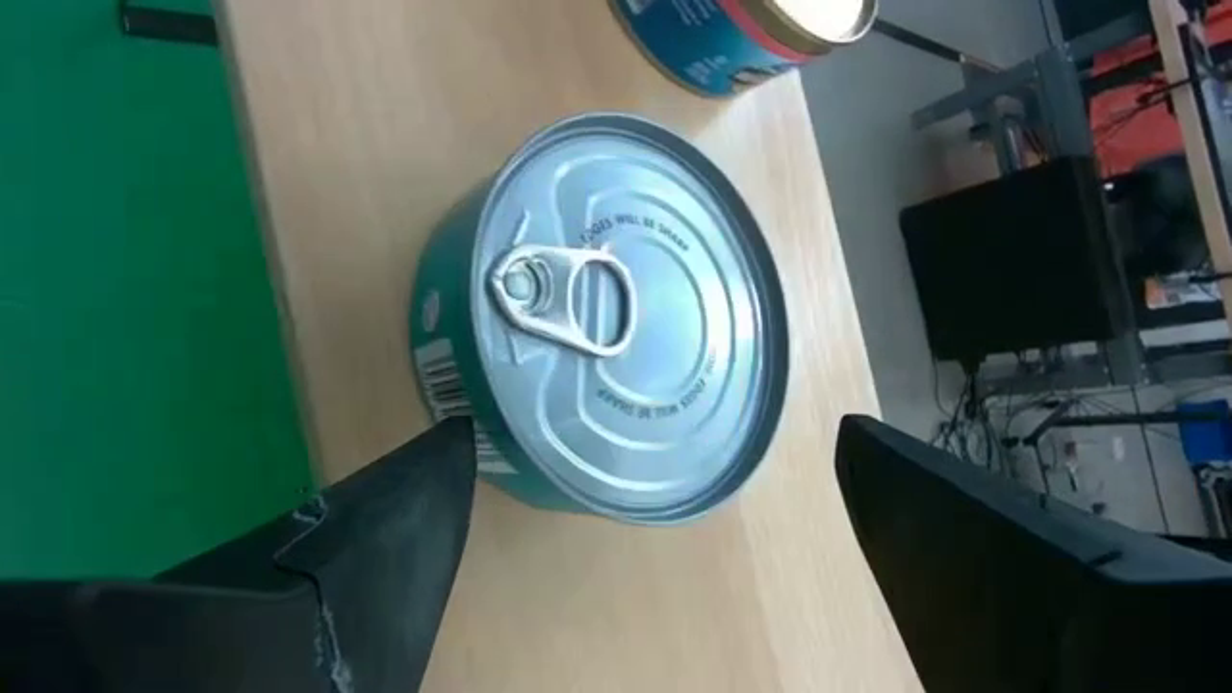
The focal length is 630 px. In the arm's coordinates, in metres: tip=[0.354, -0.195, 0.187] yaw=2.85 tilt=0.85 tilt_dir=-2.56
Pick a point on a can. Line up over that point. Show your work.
Can: pixel (601, 314)
Going straight down, the gripper lands at: (623, 453)
Offset right in the picture ≈ -0.006 m
Offset up in the picture ≈ 0.026 m
Picture right, in the arm's axes = (cos(yaw), sin(yaw)) = (cos(2.85), sin(2.85)) = (-0.958, 0.287)
Picture up, in the arm's axes = (-sin(yaw), cos(yaw)) = (-0.287, -0.958)
Move = offset right * picture right + offset up * picture up = -0.006 * (-0.958, 0.287) + 0.026 * (-0.287, -0.958) = (-0.002, -0.027) m
Target = tip + move = (0.354, -0.195) + (-0.002, -0.027) = (0.352, -0.222) m
Distance to move = sqrt((-0.002)^2 + (-0.027)^2) = 0.027 m
Already lined up (within 0.02 m)? 0.027 >= 0.02, so no
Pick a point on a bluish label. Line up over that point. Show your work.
Bluish label: pixel (686, 29)
Going straight down, the gripper lands at: (623, 453)
Offset right in the picture ≈ 0.028 m
Offset up in the picture ≈ 0.118 m
Picture right, in the arm's axes = (cos(yaw), sin(yaw)) = (cos(2.85), sin(2.85)) = (-0.958, 0.287)
Picture up, in the arm's axes = (-sin(yaw), cos(yaw)) = (-0.287, -0.958)
Move = offset right * picture right + offset up * picture up = 0.028 * (-0.958, 0.287) + 0.118 * (-0.287, -0.958) = (-0.061, -0.105) m
Target = tip + move = (0.354, -0.195) + (-0.061, -0.105) = (0.293, -0.300) m
Distance to move = sqrt((-0.061)^2 + (-0.105)^2) = 0.121 m
Already lined up (within 0.02 m)? 0.121 >= 0.02, so no
